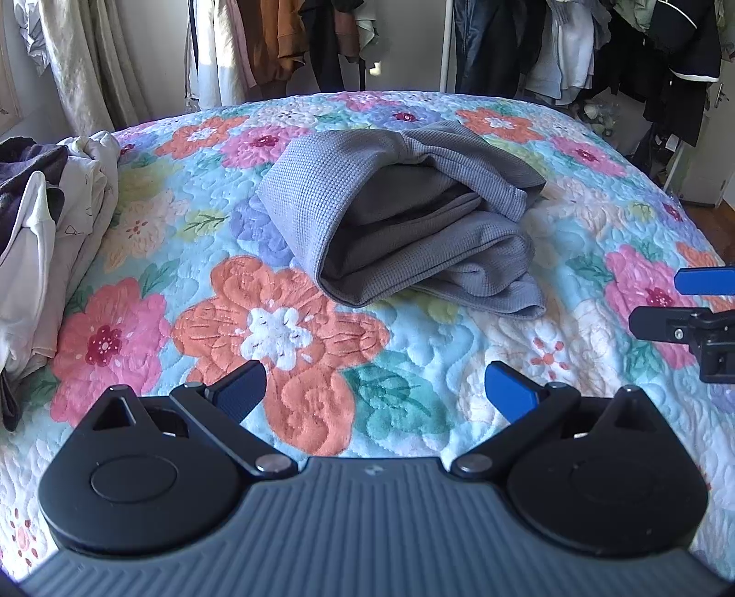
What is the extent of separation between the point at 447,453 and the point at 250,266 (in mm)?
233

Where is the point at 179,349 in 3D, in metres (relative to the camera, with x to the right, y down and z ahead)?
(-0.156, 0.052, 0.244)

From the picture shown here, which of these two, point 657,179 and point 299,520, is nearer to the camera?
point 299,520

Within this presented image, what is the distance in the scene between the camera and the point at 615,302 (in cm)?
28.6

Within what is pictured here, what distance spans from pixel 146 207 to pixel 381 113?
0.43 meters

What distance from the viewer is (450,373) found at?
24.0 cm

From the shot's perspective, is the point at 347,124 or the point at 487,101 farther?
the point at 487,101

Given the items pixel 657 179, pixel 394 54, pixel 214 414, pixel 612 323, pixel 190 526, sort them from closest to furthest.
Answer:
pixel 190 526 < pixel 214 414 < pixel 612 323 < pixel 394 54 < pixel 657 179

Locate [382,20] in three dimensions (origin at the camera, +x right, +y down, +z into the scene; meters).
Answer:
(0.037, -0.970, 0.984)

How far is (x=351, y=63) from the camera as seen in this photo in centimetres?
87.7

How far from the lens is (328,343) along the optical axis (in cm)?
25.5

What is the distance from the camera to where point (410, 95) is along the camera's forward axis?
0.68 metres

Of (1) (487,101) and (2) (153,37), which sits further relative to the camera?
(2) (153,37)

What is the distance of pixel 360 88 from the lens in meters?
0.96

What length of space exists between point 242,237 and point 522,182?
32.1 cm

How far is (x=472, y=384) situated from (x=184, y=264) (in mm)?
288

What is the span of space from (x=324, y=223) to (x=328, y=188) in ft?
0.08

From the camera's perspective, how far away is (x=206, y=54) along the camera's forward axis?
2.343ft

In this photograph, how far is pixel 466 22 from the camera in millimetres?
785

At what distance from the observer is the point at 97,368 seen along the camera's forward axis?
22.3 centimetres

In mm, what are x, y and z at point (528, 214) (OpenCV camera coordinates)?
(181, -82, 364)

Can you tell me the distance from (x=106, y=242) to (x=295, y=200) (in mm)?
304

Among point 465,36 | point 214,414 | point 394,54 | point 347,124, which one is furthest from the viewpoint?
point 394,54
